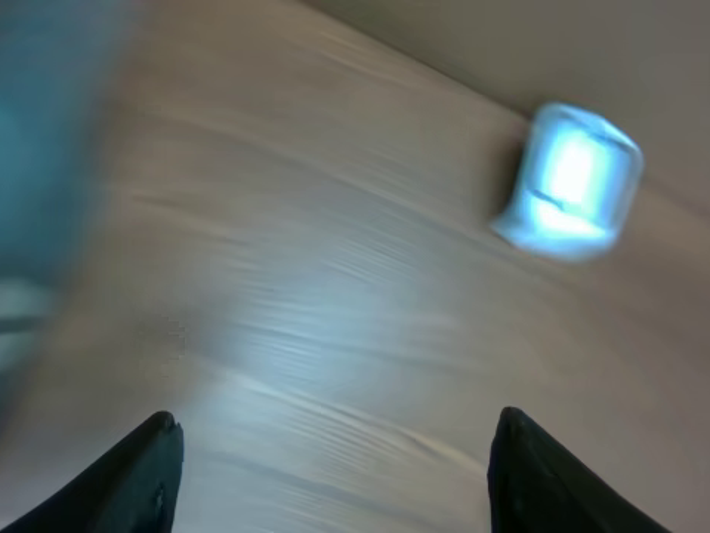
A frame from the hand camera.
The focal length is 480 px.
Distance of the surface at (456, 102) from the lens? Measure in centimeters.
54.5
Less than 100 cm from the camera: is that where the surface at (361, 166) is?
yes
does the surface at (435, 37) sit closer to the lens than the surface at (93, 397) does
no
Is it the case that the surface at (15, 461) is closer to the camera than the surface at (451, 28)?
yes
